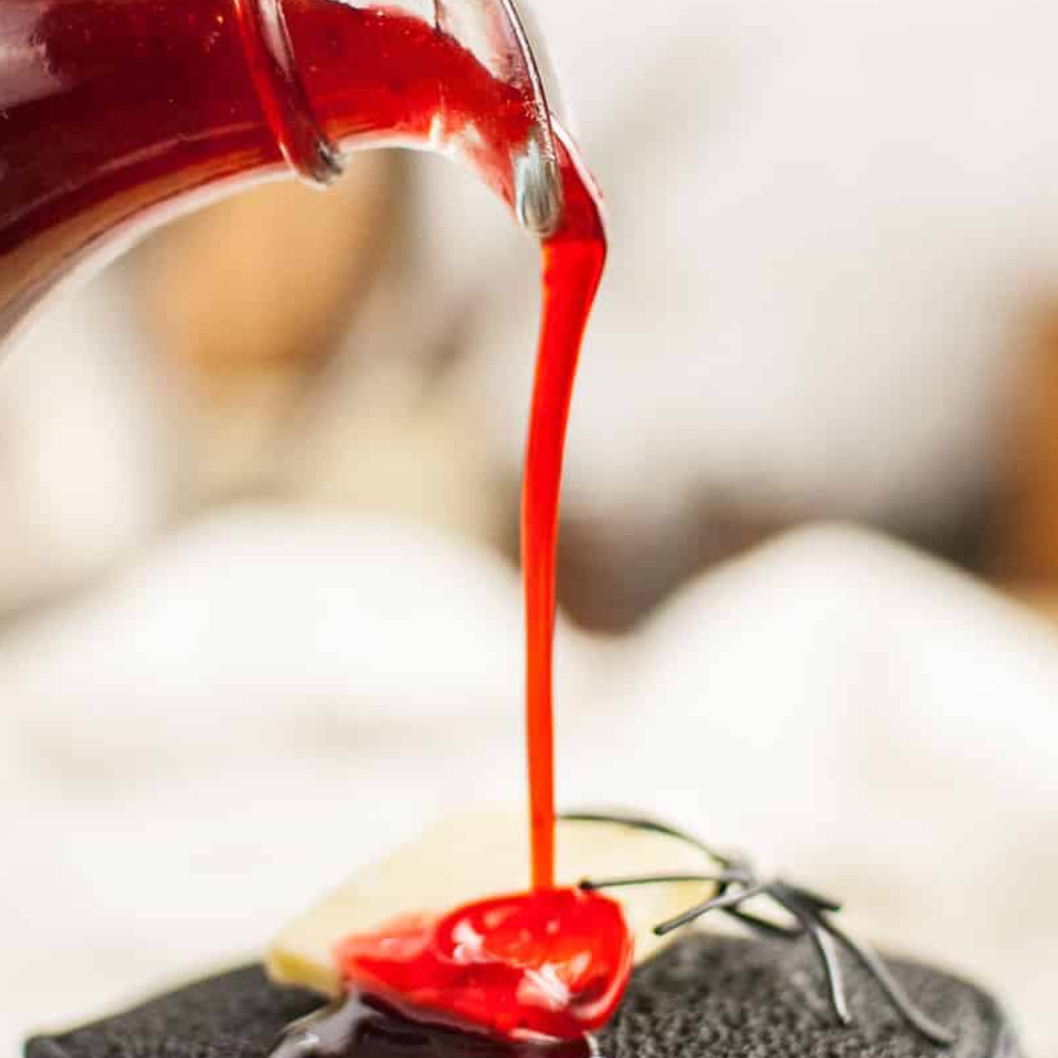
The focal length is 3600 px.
The pat of butter sits 14.9 inches from the camera.
From the lens, the surface at [848, 1009] is about 14.6 inches away.
From the lens, the surface at [463, 114] is about 13.4 inches away.
The distance separating the pat of butter @ [487, 875] and the surface at [848, 1009] is roughly 1.6 inches.
